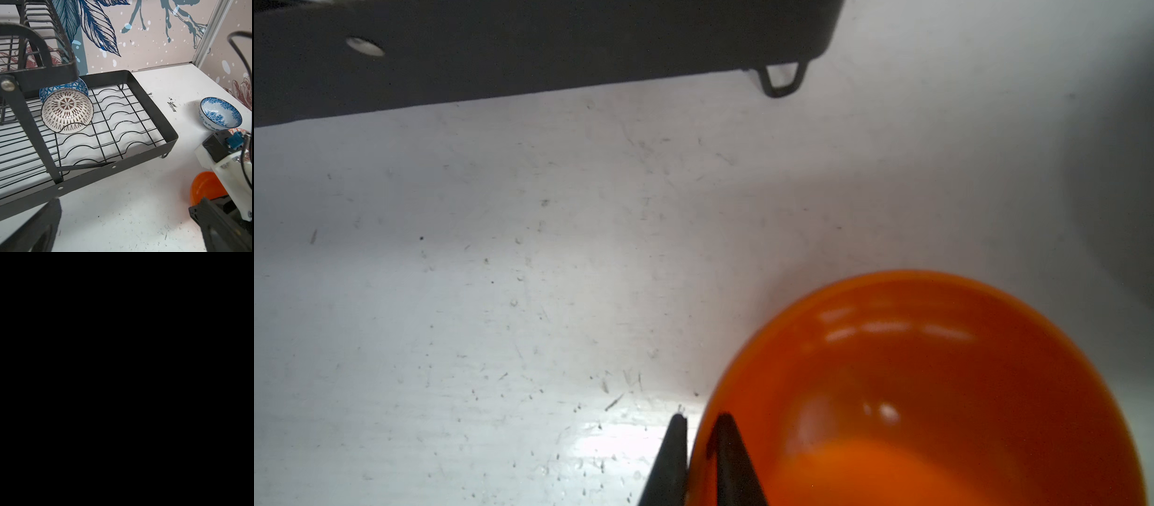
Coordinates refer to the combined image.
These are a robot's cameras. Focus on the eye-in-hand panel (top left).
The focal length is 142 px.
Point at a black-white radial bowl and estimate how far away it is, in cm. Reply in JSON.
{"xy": [67, 111], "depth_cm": 37.2}
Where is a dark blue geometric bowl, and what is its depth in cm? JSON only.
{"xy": [77, 87], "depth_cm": 35.2}
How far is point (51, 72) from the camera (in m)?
0.117
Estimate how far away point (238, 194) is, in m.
0.161
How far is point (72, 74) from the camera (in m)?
0.126
